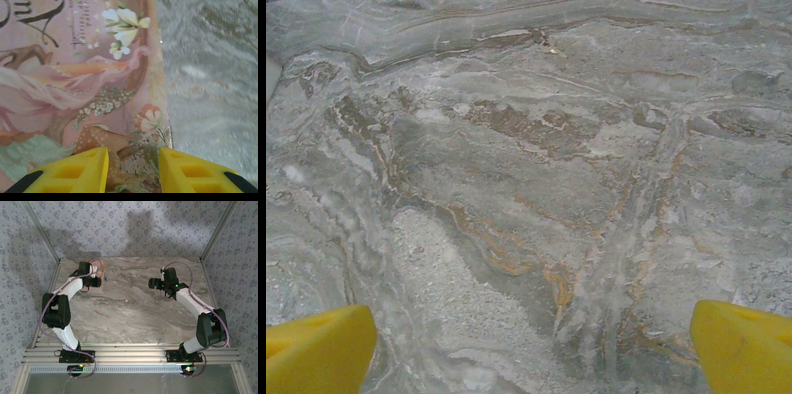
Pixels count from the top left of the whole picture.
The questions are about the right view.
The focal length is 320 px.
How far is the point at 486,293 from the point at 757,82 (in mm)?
263

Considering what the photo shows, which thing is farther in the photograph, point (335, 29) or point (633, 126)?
point (335, 29)

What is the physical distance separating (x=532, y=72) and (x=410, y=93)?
12.6 centimetres

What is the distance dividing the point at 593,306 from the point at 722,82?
7.86 inches

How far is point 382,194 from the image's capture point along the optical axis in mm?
291

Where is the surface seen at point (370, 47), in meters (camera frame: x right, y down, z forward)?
(-0.180, -0.169, 0.356)

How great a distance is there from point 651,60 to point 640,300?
0.196 m

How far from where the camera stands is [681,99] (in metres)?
0.254

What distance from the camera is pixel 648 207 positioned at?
23.4 centimetres

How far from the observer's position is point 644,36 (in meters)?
0.279

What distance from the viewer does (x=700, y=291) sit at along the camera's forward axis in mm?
210

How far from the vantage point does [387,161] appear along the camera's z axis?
0.301 metres

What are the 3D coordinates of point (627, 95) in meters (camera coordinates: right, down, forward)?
(0.081, -0.085, 0.266)

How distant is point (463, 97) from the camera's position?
0.304 meters

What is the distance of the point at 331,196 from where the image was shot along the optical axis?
30.4 cm

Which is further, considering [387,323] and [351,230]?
[351,230]

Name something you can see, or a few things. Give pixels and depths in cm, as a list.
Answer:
- grey marble table (512, 164): 27.0 cm

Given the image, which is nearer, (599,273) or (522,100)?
(599,273)
